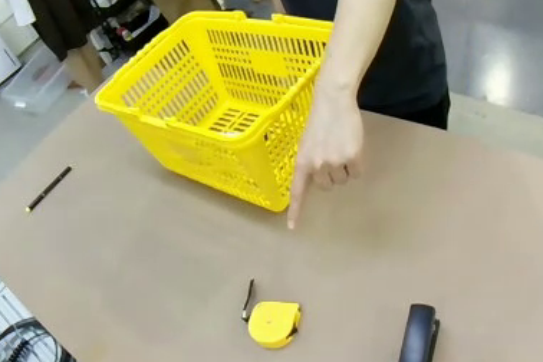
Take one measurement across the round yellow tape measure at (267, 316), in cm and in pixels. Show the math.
Actual size ≈ 5.6 cm
Opposite edges: (254, 341), (276, 302)
Apparent size = √((276 − 254)² + (341 − 302)²) = 45 px
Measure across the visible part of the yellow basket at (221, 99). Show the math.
Actual size ≈ 28.8 cm
Opposite edges: (185, 176), (225, 11)
Apparent size = √((225 − 185)² + (176 − 11)²) = 170 px
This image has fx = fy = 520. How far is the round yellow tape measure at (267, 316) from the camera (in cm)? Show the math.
Distance = focal length × actual size / apparent size = 520 × 5.6 / 45 = 64.7 cm
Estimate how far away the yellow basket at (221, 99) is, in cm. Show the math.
Distance = focal length × actual size / apparent size = 520 × 28.8 / 170 = 88.1 cm
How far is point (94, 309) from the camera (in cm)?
79.2
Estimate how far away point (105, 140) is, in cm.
108.8
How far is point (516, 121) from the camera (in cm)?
185.1
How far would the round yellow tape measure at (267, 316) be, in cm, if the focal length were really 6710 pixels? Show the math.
Distance = focal length × actual size / apparent size = 6710 × 5.6 / 45 = 835.0 cm
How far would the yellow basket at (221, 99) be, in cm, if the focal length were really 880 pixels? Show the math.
Distance = focal length × actual size / apparent size = 880 × 28.8 / 170 = 149.1 cm
